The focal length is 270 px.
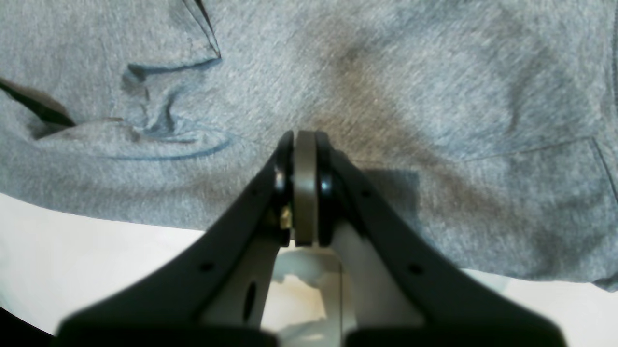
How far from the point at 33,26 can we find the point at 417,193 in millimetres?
291

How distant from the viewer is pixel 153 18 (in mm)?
168

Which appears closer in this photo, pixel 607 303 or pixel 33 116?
pixel 607 303

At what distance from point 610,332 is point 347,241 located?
0.648 feet

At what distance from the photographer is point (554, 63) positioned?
0.121 metres

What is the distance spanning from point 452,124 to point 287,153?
9.3 centimetres

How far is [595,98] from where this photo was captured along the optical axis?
120mm

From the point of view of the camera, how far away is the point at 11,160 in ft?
0.693

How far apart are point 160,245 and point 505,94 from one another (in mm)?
244

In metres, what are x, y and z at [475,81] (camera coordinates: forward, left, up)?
(0.130, -0.082, 0.046)

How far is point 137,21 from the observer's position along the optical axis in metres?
0.171

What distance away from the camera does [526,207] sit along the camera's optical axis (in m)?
0.133

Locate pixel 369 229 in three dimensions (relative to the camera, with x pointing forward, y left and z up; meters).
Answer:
(0.068, -0.016, -0.014)

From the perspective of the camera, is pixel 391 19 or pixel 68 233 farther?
pixel 68 233

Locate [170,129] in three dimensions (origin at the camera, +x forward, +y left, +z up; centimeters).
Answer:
(17.4, 9.2, 2.9)

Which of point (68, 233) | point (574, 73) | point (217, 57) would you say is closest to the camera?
point (574, 73)

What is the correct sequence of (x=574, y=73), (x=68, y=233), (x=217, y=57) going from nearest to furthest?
(x=574, y=73)
(x=217, y=57)
(x=68, y=233)

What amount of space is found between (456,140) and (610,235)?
8.3cm

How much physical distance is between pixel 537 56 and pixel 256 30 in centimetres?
14.4

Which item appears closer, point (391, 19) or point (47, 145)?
point (391, 19)

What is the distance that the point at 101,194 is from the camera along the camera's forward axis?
0.198 metres

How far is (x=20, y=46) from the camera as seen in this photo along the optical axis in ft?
0.640

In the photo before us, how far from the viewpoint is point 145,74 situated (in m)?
0.176
